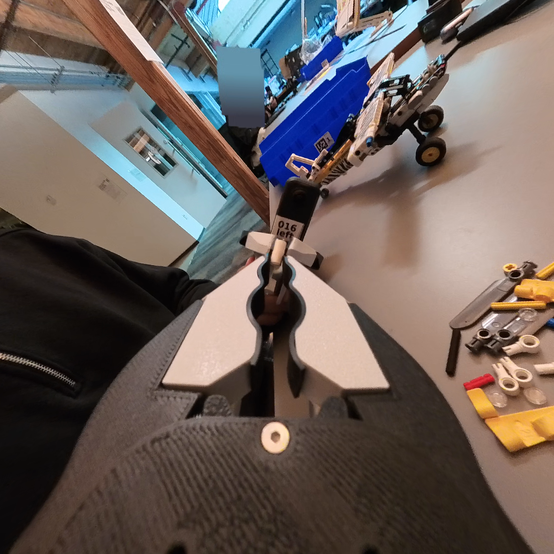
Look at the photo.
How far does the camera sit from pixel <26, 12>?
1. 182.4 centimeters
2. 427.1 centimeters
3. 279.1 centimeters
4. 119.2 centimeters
3
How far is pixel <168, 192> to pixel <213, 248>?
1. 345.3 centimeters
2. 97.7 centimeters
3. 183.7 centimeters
3
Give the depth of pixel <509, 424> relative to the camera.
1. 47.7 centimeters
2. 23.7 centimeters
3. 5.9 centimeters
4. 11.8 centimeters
4
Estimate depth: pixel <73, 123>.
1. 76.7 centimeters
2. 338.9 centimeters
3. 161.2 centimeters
2
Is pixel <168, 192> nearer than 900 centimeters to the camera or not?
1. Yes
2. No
1
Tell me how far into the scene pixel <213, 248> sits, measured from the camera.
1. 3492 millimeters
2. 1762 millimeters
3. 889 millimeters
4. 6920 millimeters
1
